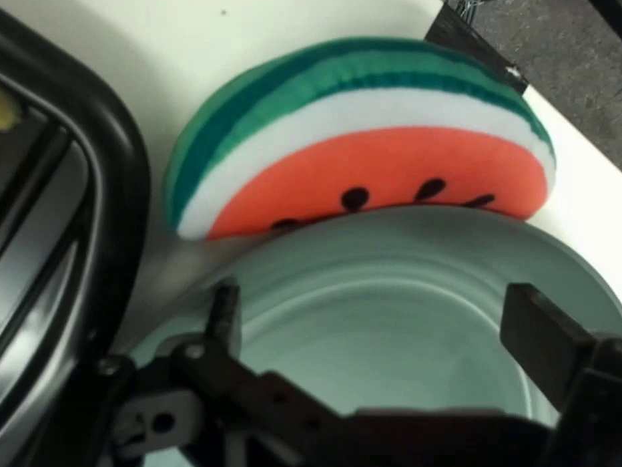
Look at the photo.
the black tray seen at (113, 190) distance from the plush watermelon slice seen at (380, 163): 8 cm.
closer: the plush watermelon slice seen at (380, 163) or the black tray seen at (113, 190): The black tray.
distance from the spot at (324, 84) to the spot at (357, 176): 3 cm.
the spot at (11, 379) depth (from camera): 15 cm.
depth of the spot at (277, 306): 18 cm.
